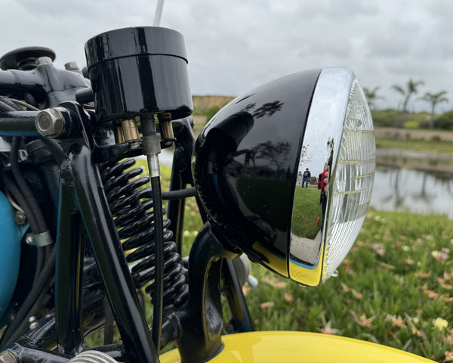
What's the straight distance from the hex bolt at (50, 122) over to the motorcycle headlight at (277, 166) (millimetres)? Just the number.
196

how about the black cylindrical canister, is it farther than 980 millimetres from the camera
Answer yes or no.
no

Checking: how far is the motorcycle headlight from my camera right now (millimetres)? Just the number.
496

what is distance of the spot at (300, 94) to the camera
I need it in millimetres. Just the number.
504

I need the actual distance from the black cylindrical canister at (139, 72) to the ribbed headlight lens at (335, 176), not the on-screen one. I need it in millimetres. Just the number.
176

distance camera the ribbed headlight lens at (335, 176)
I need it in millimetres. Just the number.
488

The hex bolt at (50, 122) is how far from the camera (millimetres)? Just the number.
534

